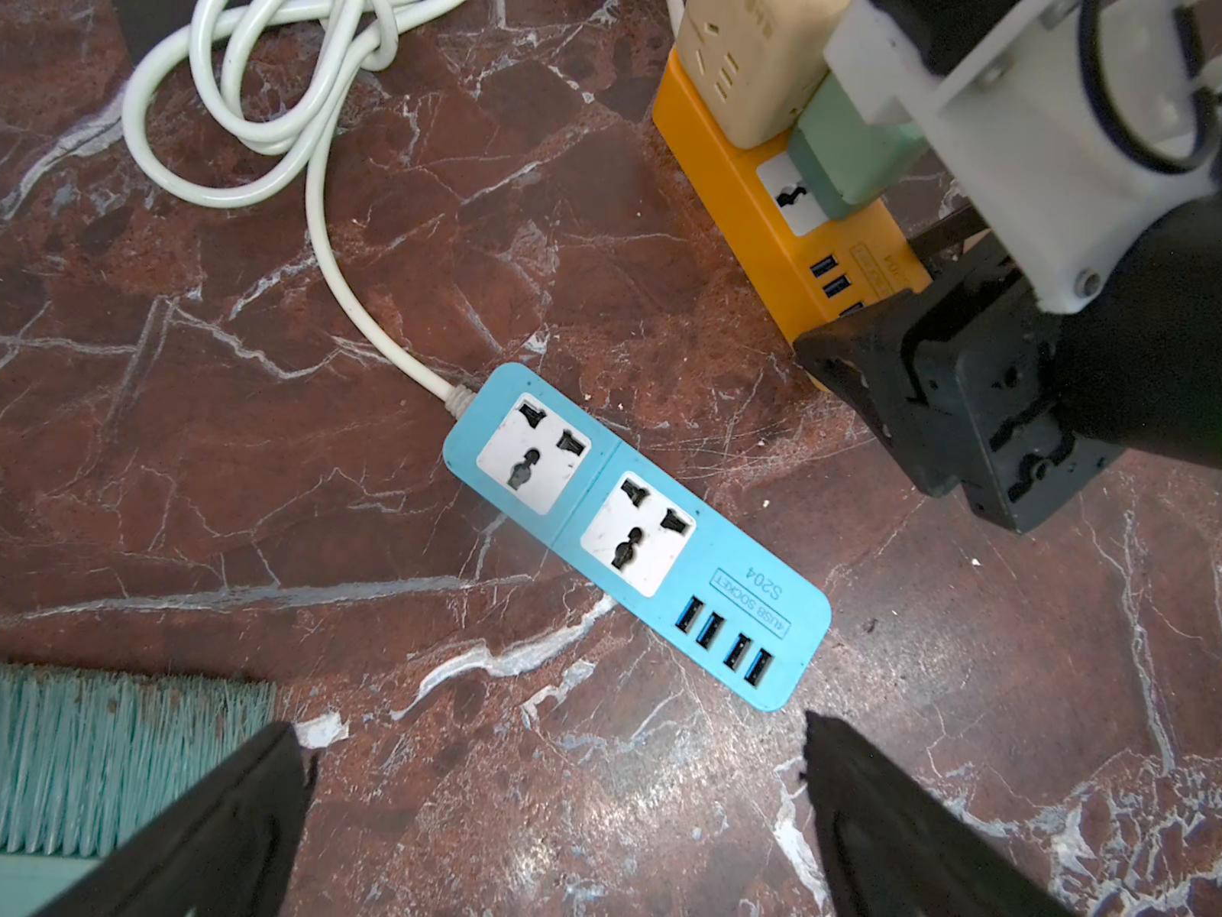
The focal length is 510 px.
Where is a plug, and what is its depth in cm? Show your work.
Location: (847, 152)
Edges: (807, 105), (887, 187)
Apparent size = √((887 − 807)² + (187 − 105)²) = 115 px
True size ≈ 4.4 cm
Depth = focal length × true size ÷ apparent size = 510 × 4.4 ÷ 115 = 19.5 cm
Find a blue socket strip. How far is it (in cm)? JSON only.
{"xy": [633, 533], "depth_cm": 19.6}
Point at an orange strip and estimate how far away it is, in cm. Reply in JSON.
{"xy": [760, 214], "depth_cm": 21.8}
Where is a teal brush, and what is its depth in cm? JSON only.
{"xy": [85, 754], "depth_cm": 19.6}
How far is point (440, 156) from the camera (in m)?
0.246
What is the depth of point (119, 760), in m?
0.196
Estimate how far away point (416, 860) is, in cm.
20.6
